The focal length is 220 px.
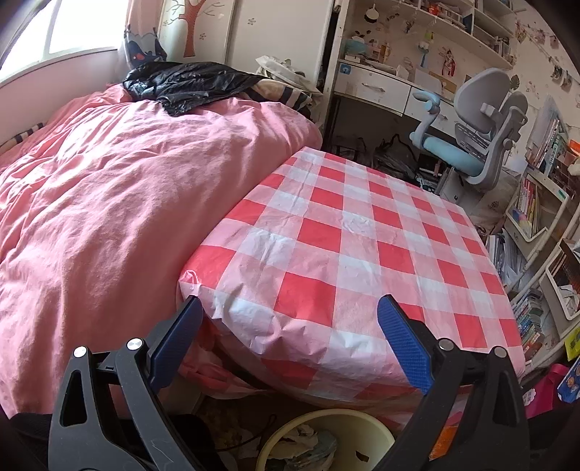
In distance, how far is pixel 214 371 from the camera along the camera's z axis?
0.757 ft

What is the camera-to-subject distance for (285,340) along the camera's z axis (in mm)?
179

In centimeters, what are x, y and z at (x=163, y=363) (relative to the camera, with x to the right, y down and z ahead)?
(-4.7, 4.9, 6.5)

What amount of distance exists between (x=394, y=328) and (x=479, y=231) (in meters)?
1.150

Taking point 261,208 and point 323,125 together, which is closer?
point 261,208

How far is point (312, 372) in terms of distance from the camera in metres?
0.193

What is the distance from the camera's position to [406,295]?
23.5 cm

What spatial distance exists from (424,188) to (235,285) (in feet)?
5.124

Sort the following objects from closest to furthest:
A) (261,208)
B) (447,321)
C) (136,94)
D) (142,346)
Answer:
(142,346) < (447,321) < (261,208) < (136,94)

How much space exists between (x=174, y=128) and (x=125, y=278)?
369 mm

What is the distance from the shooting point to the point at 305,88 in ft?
2.931

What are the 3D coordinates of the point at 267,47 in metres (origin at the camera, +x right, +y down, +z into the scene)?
(-0.118, -1.060, 0.925)

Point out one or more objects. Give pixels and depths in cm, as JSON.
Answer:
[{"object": "pink bed", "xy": [109, 199], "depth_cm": 19.8}, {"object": "desk", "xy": [344, 225], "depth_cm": 32.5}]

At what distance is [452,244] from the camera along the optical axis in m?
0.346

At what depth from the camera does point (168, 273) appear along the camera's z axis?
199 mm

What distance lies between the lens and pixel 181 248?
22.3 centimetres

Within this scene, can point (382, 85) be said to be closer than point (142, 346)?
No

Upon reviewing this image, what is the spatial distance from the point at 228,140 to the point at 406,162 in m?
1.531
